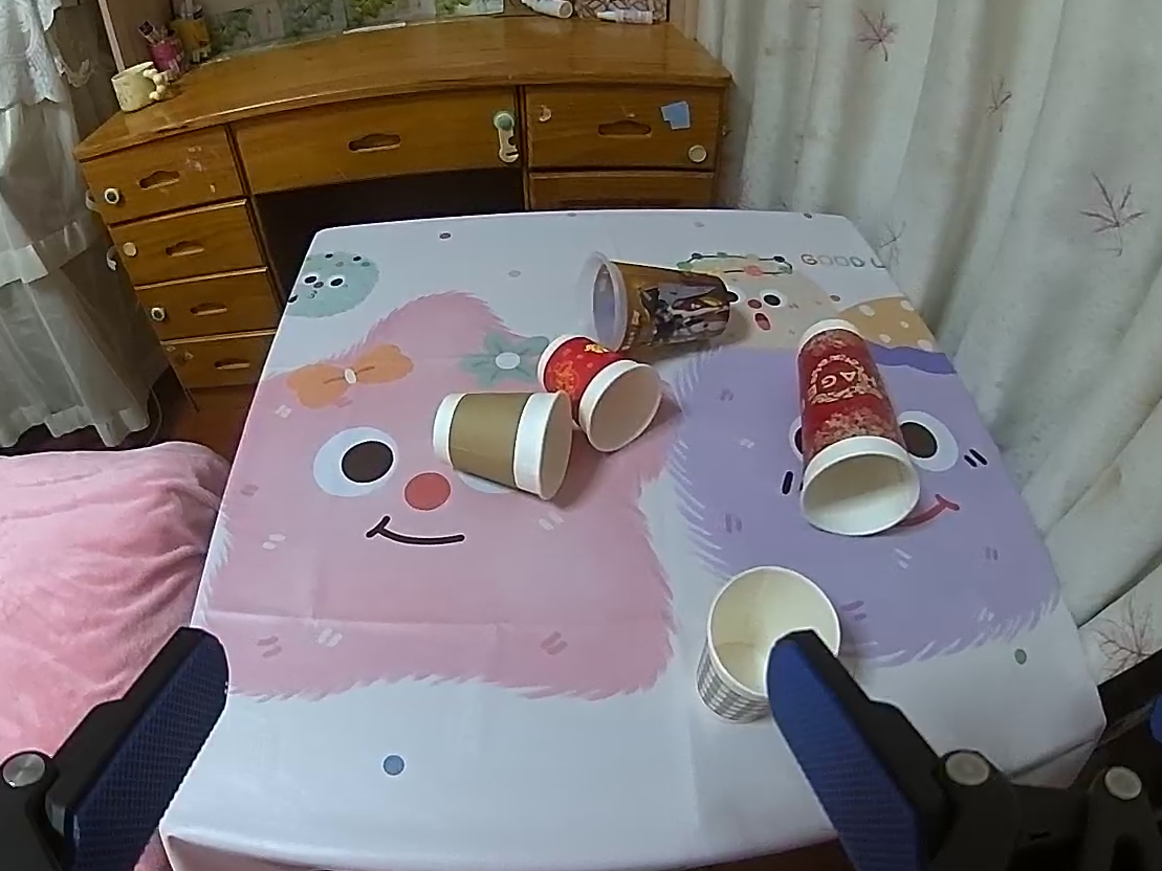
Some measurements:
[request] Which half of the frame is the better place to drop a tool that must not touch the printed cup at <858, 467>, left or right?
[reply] left
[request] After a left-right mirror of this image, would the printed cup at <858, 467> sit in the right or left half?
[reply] left
